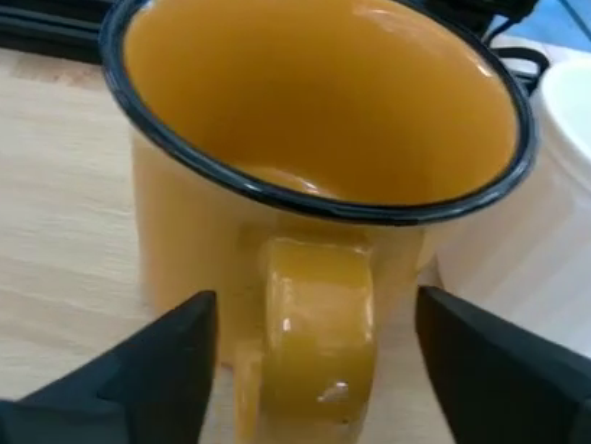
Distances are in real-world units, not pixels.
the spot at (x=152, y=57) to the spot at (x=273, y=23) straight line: 4 cm
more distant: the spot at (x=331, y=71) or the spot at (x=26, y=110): the spot at (x=26, y=110)
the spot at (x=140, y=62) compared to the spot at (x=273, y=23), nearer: the spot at (x=140, y=62)
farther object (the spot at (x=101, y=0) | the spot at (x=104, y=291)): the spot at (x=101, y=0)
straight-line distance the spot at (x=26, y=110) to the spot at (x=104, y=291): 11 cm
